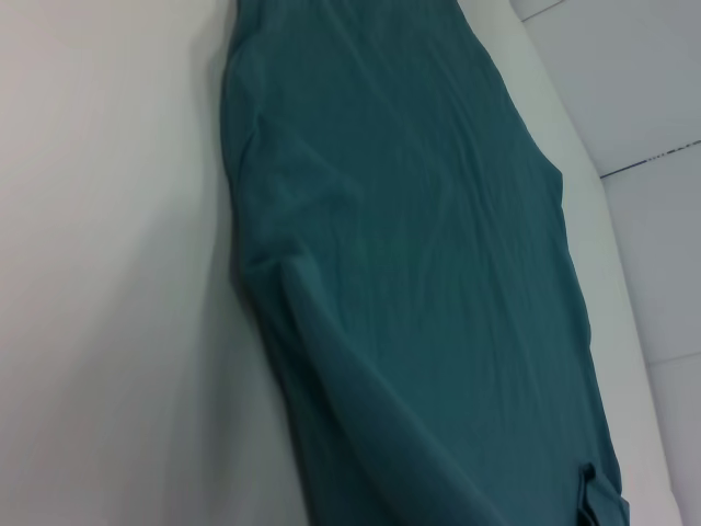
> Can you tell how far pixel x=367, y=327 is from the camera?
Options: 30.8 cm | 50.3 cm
30.8 cm
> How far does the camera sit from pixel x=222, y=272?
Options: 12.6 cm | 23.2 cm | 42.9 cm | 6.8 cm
23.2 cm
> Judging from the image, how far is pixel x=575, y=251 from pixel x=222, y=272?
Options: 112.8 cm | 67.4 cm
67.4 cm
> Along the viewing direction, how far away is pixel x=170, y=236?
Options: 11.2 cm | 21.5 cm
21.5 cm
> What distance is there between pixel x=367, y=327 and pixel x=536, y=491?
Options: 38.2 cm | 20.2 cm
20.2 cm
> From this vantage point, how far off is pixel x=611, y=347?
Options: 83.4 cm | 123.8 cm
83.4 cm
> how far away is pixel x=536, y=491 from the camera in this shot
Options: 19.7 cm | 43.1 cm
43.1 cm
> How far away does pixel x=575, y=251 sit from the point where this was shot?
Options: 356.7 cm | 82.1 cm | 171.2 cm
82.1 cm
